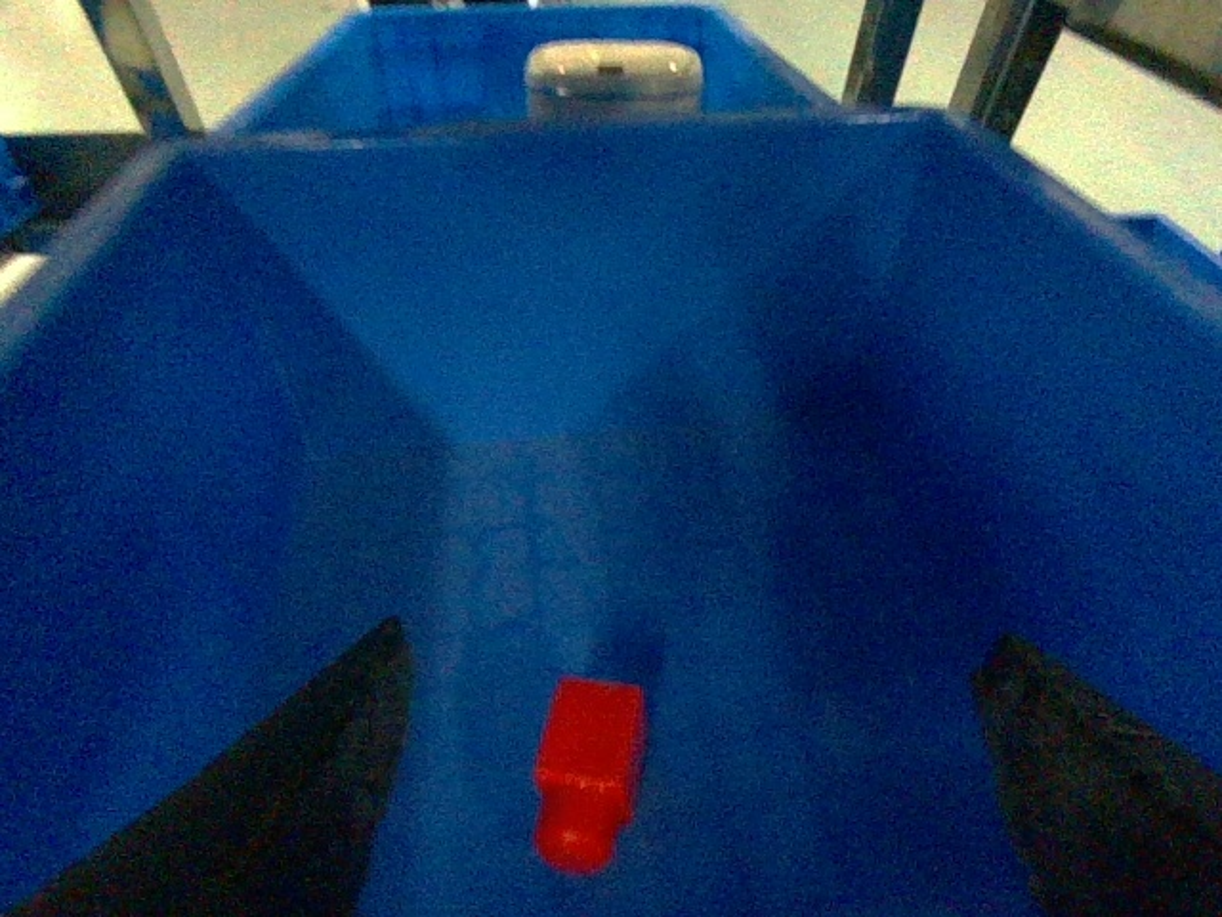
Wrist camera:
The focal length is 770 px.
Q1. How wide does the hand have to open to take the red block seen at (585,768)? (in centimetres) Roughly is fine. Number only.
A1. 3

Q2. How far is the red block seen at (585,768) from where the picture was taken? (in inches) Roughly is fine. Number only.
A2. 9

